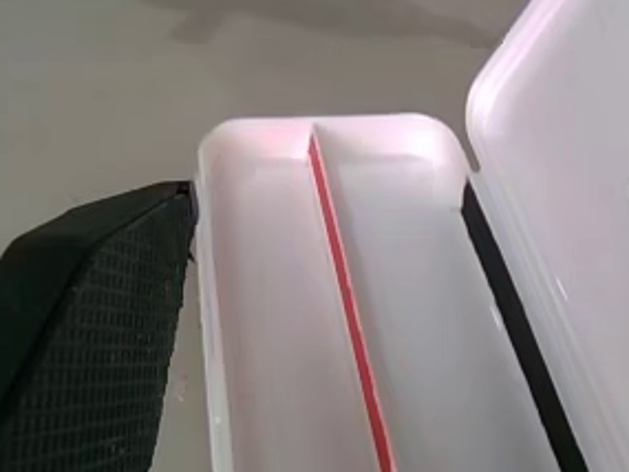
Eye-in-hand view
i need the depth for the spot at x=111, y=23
I'd estimate 0.376m.
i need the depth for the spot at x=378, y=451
I'd estimate 0.230m.
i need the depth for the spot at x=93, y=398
I'd estimate 0.076m.
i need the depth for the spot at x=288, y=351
I'd estimate 0.253m.
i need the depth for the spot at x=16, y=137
I'd estimate 0.323m.
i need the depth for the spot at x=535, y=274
I'd estimate 0.266m.
